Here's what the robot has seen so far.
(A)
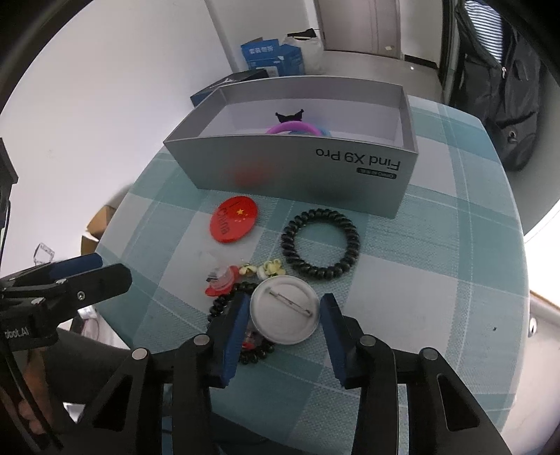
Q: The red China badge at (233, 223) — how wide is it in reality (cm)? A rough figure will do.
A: 4
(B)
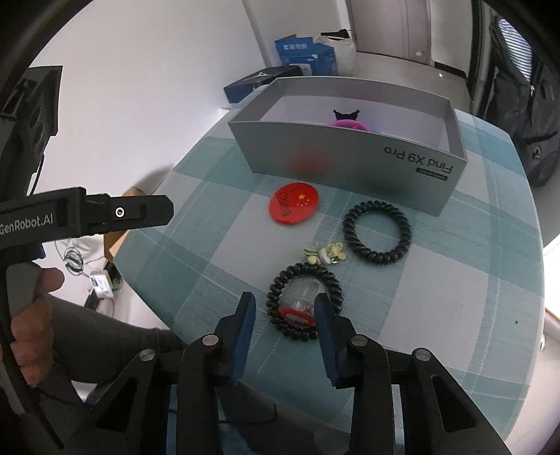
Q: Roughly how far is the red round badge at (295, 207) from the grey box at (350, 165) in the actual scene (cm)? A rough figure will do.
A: 5
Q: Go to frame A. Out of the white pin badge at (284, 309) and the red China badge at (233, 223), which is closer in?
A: white pin badge
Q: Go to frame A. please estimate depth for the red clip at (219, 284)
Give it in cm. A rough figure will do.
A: 13
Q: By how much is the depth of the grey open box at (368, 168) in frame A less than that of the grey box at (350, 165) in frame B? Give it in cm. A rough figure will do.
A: 4
